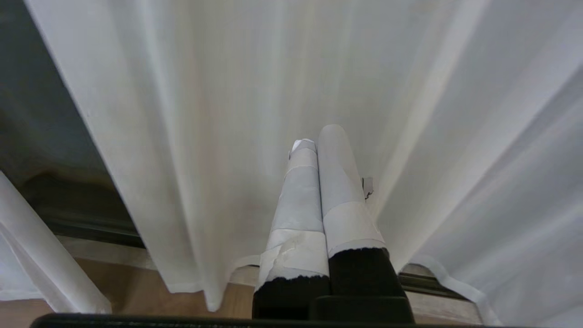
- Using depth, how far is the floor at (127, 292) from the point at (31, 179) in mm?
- 508 mm
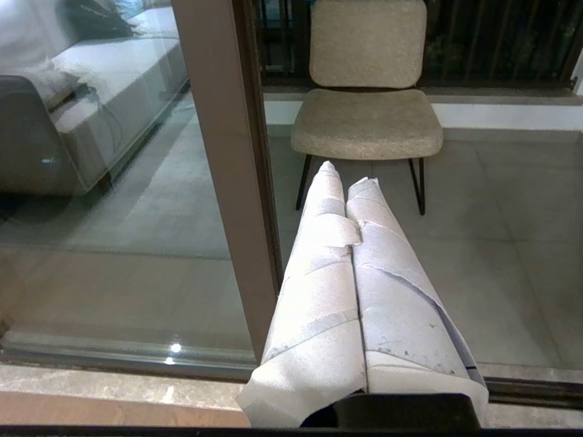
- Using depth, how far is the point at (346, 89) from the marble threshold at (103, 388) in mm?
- 1555 mm
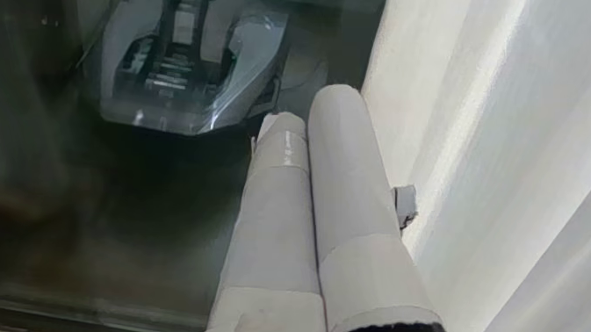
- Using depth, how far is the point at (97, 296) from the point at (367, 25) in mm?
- 761 mm
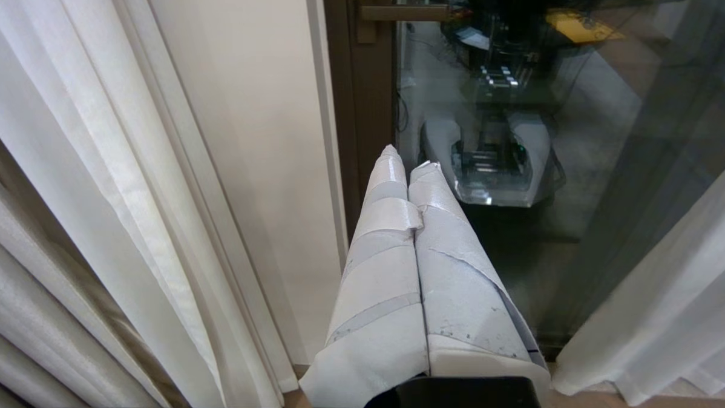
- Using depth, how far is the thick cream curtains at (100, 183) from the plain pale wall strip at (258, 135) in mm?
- 222 mm
